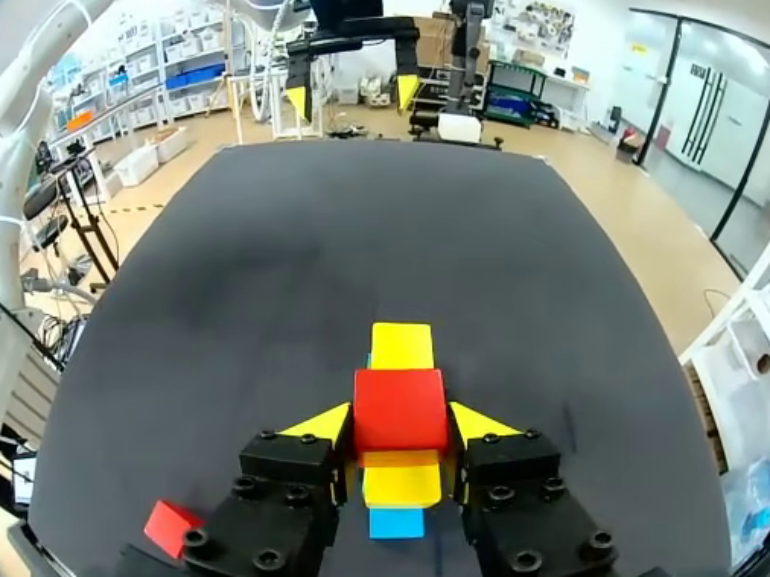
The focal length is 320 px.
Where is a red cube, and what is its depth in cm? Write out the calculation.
Position in the image: (399, 404)
Edges: (353, 411), (445, 411)
Apparent size = 445 − 353 = 92 px
Physical size ≈ 2.9 cm
Distance = focal length × physical size / apparent size = 320 × 2.9 / 92 = 10.1 cm
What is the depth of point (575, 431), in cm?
21.6
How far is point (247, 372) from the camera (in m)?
0.228
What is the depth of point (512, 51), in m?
3.199
